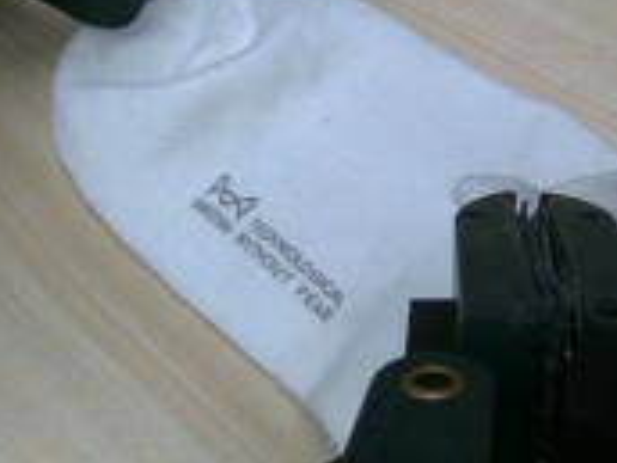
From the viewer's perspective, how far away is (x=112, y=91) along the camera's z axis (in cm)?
19.7

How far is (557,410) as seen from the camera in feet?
0.247

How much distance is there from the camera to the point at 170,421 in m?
0.160

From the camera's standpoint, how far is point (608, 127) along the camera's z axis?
0.161 m

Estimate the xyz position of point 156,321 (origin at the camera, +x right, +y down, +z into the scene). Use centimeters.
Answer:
(-3.0, 1.8, 17.1)

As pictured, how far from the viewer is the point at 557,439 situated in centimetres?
7.5

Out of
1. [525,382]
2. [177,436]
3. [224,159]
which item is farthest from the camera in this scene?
[224,159]

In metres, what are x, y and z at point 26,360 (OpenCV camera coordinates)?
(-0.057, 0.026, 0.175)

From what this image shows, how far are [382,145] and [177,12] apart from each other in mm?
68

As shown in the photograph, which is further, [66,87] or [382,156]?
[66,87]

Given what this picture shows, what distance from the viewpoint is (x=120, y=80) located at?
19.8 cm

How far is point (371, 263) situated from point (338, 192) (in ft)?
0.063

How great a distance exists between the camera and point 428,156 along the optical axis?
6.69 inches

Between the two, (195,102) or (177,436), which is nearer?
(177,436)

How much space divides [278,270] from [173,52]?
67mm

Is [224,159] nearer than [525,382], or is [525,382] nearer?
[525,382]

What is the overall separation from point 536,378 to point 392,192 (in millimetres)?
98

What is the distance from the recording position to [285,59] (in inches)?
7.54

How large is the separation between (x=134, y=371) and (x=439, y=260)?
0.065 m

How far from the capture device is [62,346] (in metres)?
0.174

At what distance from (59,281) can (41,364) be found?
0.018m

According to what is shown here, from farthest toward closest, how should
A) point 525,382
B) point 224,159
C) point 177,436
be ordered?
point 224,159, point 177,436, point 525,382

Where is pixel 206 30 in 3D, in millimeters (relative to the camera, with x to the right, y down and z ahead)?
(-24, -50, 200)
